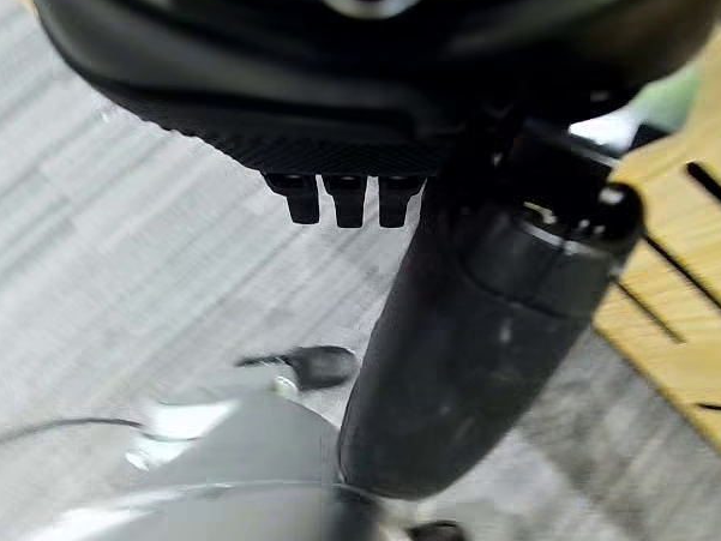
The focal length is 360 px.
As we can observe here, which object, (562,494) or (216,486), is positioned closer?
(216,486)

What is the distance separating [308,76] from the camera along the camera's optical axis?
0.129 feet

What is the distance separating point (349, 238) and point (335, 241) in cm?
2.6

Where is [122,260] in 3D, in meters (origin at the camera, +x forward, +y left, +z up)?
(0.635, 0.398, 0.015)

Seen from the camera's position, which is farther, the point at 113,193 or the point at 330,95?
the point at 113,193

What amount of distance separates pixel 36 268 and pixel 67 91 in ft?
1.109

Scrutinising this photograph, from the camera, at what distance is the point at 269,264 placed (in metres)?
0.625

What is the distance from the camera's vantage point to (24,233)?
0.653 metres

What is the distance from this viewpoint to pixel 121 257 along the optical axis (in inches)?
25.06

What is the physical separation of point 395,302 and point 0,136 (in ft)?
3.124

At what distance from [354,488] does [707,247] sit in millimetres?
356

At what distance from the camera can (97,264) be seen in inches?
25.01

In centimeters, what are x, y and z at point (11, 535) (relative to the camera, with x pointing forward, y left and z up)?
(54.0, 52.8, -40.0)

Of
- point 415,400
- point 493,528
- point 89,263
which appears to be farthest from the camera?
point 89,263

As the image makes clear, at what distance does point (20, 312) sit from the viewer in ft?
2.035

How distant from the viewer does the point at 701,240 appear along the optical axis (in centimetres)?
30.5

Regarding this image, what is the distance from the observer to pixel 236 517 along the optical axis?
6.70 inches

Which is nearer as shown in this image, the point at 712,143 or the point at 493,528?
the point at 712,143

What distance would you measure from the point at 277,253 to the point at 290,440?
0.429 m

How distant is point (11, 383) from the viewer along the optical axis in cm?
59.5

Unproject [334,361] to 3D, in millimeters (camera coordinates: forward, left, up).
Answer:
(564, 40, -143)

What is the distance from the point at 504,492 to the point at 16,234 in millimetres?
916

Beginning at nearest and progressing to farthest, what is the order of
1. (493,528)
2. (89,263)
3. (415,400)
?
1. (415,400)
2. (493,528)
3. (89,263)
